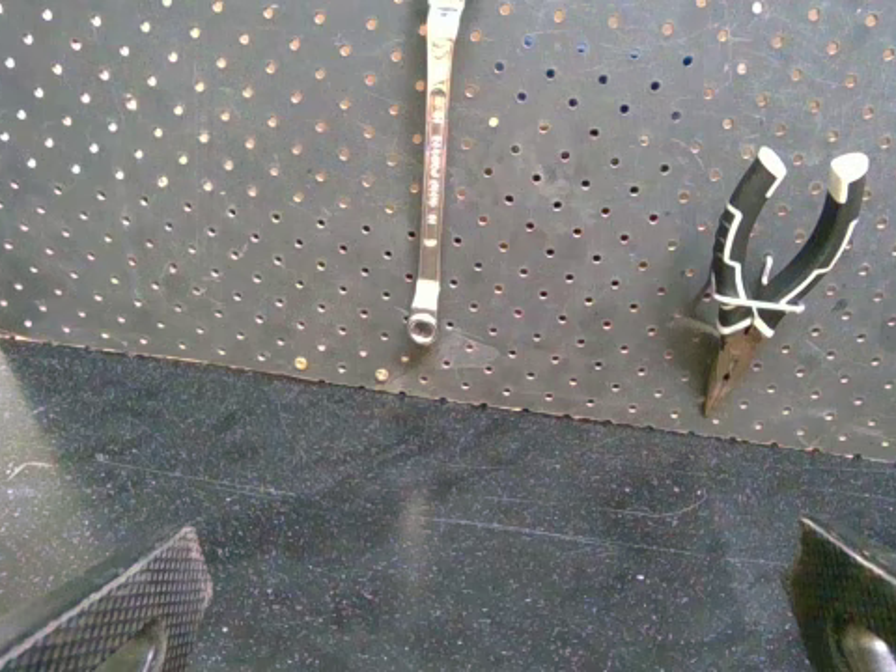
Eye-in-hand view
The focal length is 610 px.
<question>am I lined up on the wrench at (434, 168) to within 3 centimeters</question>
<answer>No</answer>
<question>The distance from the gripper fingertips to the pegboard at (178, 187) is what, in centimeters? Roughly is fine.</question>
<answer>approx 32 centimeters</answer>
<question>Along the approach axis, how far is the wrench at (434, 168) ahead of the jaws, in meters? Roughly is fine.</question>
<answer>The wrench at (434, 168): 0.25 meters.</answer>
